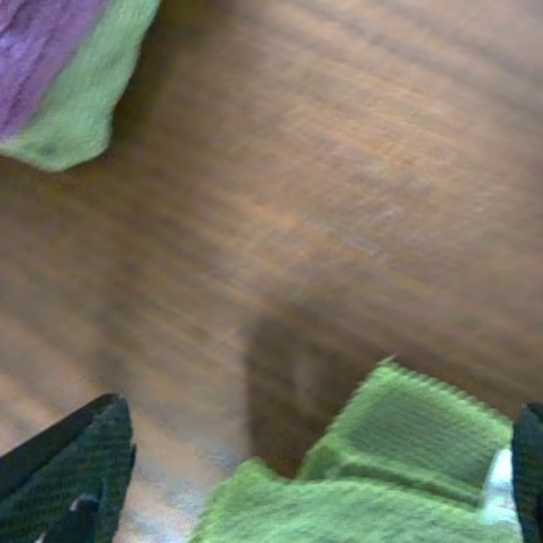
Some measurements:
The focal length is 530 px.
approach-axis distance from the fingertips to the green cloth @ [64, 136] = 67 mm.
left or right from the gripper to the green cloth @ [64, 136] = Left.
